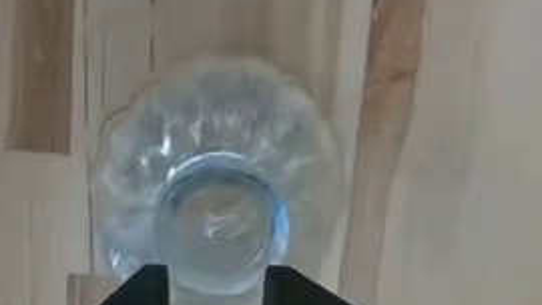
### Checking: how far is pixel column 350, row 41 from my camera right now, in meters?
I'd say 0.201 m.

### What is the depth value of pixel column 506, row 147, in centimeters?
It's about 21.0 cm away.

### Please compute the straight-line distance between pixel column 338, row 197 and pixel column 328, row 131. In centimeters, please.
My estimate is 2.1 cm.

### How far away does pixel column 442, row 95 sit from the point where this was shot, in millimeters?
It's about 206 mm away.

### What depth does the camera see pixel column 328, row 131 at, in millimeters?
Close to 204 mm.

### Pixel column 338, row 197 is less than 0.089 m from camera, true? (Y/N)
N

